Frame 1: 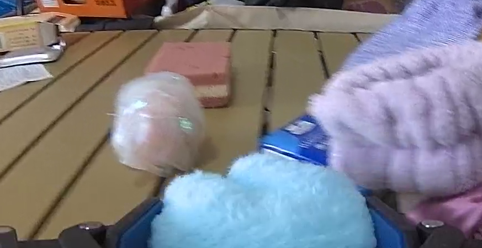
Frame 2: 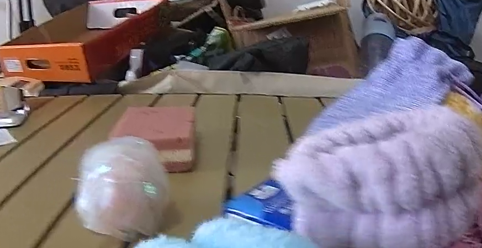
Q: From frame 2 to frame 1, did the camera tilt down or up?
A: down
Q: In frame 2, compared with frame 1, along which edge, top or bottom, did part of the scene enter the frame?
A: top
